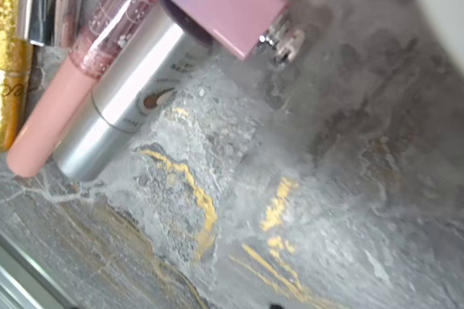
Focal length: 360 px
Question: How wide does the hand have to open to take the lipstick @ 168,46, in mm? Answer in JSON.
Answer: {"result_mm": 21}

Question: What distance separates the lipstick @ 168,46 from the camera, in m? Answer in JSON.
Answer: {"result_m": 0.116}

